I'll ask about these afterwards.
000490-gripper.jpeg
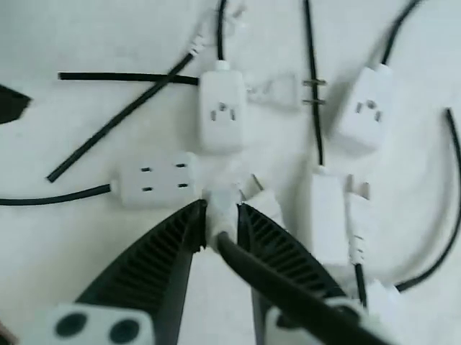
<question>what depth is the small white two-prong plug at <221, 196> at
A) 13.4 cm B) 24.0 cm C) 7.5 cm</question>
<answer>A</answer>
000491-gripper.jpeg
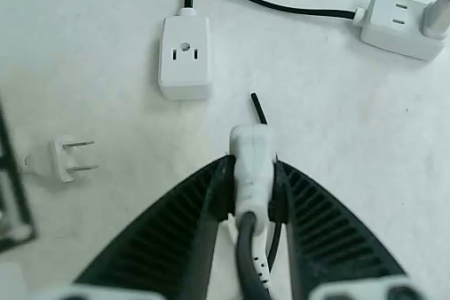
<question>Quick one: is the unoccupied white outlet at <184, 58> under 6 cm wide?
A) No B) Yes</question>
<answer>B</answer>
